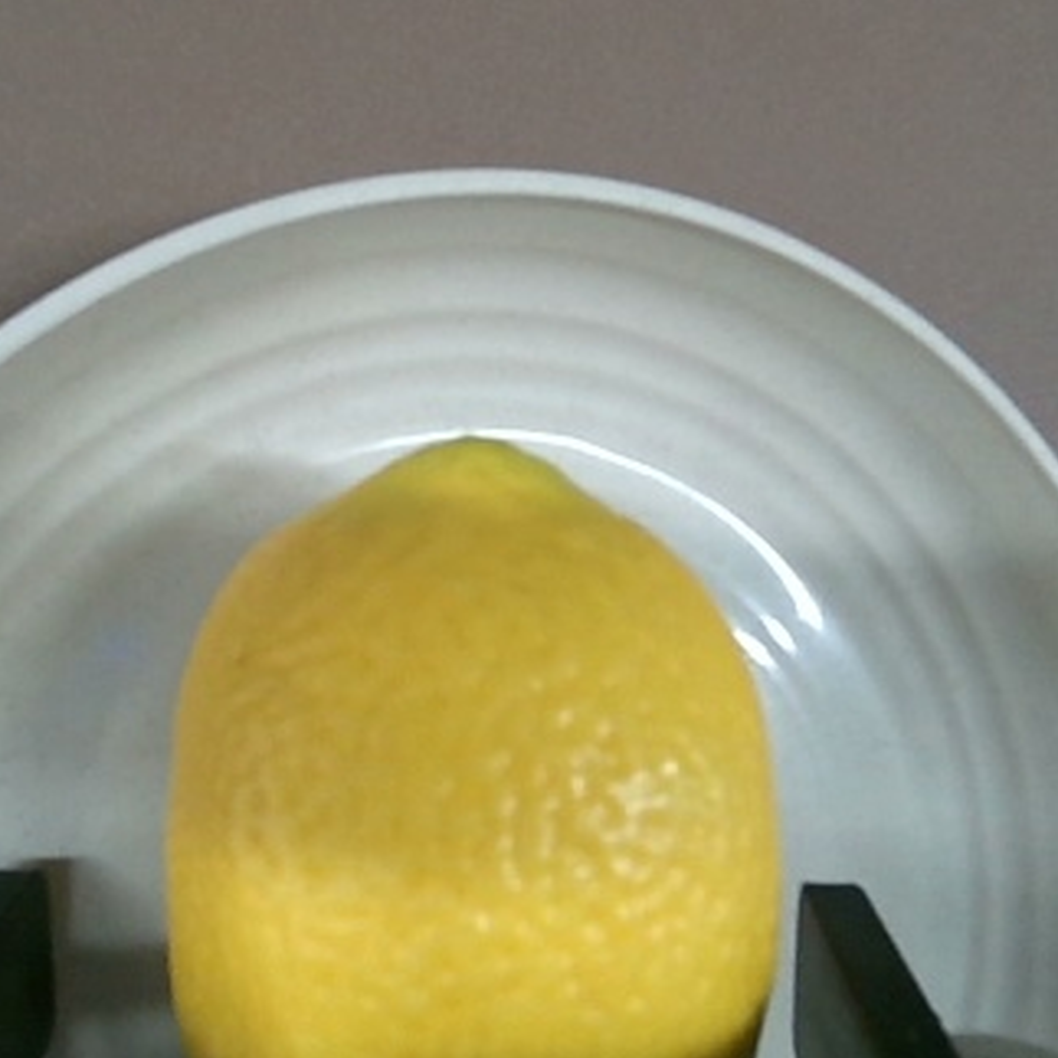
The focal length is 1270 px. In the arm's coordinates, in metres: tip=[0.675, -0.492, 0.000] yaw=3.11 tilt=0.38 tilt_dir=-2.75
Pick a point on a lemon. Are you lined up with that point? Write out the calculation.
Lemon: pixel (476, 817)
Where the gripper would land: (425, 942)
Error right in the image ~ -0.013 m, ignoring height (the point only appears right of the landing spot because of the viewpoint)
Error up in the image ~ 0.030 m
Image right, in the arm's axes = (cos(yaw), sin(yaw)) = (cos(3.11), sin(3.11)) = (-1.000, 0.032)
Image up, in the arm's axes = (-sin(yaw), cos(yaw)) = (-0.032, -1.000)
Move = error right * image right + error up * image up = -0.013 * (-1.000, 0.032) + 0.030 * (-0.032, -1.000) = (0.012, -0.030) m
Goal = tip + move = (0.675, -0.492) + (0.012, -0.030) = (0.687, -0.522) m
Distance to move = sqrt(0.012**2 + (-0.030)**2) = 0.032 m
Lined up (within 0.02 m)? 0.032 >= 0.02, so no
